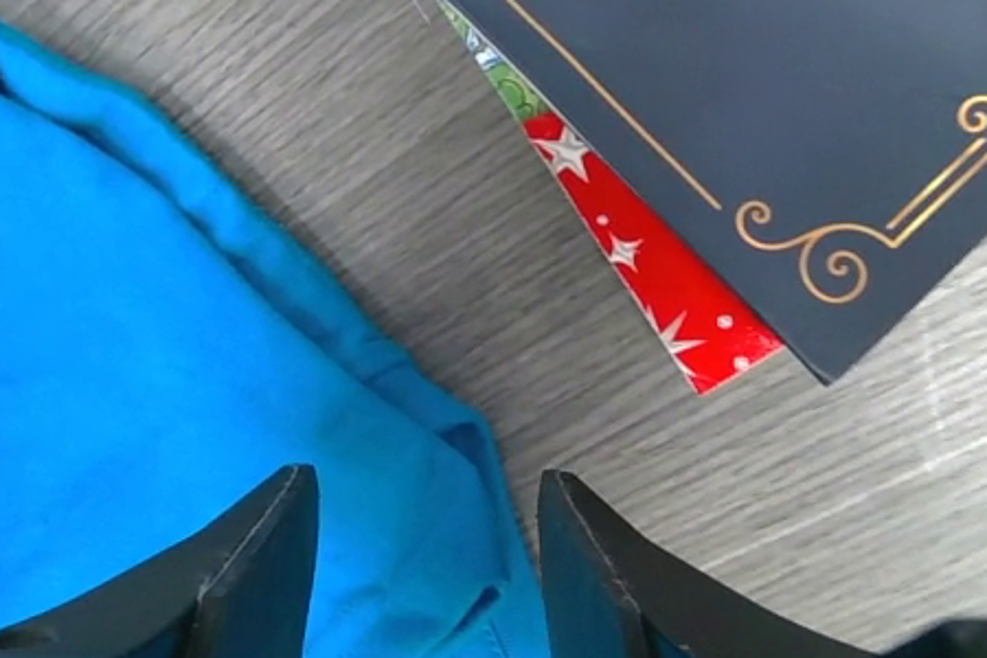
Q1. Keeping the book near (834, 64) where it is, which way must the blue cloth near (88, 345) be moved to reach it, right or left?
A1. right

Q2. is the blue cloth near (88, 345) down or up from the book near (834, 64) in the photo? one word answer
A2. down

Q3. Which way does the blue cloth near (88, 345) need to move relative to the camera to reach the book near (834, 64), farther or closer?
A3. closer

